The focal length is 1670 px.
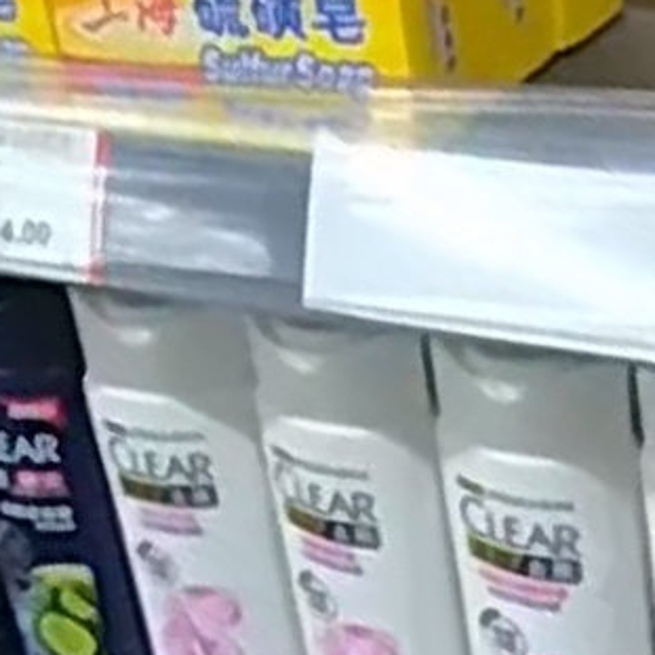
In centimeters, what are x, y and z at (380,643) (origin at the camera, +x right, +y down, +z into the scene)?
(1.5, 8.9, 47.4)

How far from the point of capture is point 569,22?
0.437 meters

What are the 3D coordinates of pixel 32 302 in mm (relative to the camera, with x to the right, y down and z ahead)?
(-84, -7, 489)

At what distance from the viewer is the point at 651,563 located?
0.418 meters

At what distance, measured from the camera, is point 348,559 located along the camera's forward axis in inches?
18.18

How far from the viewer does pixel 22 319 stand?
0.494 meters

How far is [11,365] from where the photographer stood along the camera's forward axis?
50.0 centimetres

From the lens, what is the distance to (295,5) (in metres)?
0.379

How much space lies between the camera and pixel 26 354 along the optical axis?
49.9 centimetres

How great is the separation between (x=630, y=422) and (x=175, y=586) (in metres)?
0.166

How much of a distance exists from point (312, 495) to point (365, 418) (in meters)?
0.035

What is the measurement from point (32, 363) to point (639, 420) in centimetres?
18.8

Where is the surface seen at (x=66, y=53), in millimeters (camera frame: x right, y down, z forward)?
(-65, -68, 424)

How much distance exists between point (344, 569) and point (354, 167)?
13.1cm

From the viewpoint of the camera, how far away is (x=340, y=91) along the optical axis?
0.382 metres

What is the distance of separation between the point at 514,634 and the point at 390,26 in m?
0.173

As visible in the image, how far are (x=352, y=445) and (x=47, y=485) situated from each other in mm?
125

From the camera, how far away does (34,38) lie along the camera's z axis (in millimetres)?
429
